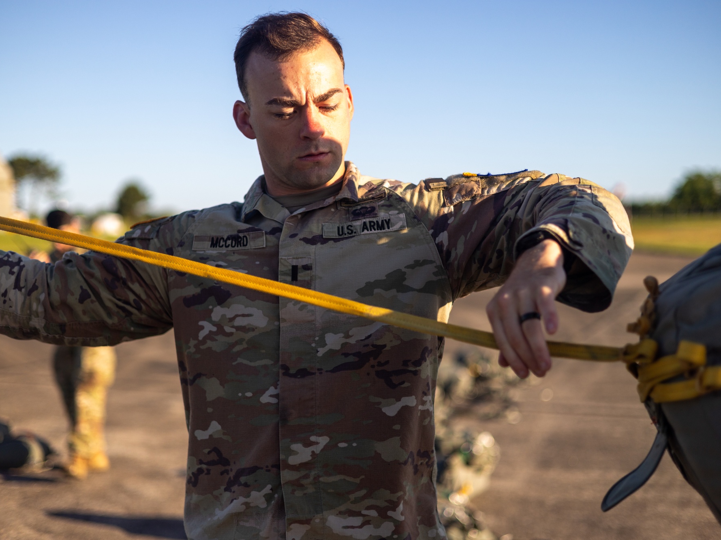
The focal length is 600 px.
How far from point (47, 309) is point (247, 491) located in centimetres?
86

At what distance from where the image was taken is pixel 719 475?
114cm

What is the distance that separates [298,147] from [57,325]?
97 cm

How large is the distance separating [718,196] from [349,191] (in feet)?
92.7

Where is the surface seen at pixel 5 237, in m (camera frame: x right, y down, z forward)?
(-9.81, -0.91, 16.67)

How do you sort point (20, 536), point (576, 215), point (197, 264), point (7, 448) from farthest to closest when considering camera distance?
1. point (7, 448)
2. point (20, 536)
3. point (197, 264)
4. point (576, 215)

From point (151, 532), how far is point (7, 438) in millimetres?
2014

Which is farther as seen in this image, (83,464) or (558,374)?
(558,374)

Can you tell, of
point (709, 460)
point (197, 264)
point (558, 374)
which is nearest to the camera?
point (709, 460)

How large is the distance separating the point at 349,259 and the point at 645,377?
35.8 inches

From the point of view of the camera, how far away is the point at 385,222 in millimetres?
1877

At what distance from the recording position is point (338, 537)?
5.73 feet

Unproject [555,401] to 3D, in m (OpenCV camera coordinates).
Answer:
(2.59, 1.75, 8.01)

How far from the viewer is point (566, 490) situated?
5.37 m

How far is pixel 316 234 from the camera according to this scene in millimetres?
1896

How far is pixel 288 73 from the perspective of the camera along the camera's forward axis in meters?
1.93

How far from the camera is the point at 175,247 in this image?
2.04m

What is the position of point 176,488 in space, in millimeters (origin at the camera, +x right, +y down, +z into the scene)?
(-1637, 1953, 5377)

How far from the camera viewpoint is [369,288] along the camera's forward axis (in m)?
1.82

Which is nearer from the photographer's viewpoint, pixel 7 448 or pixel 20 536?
pixel 20 536

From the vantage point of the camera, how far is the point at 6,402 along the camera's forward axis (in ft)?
25.3

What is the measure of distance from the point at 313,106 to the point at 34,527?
14.0ft

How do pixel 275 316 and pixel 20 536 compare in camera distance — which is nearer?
pixel 275 316
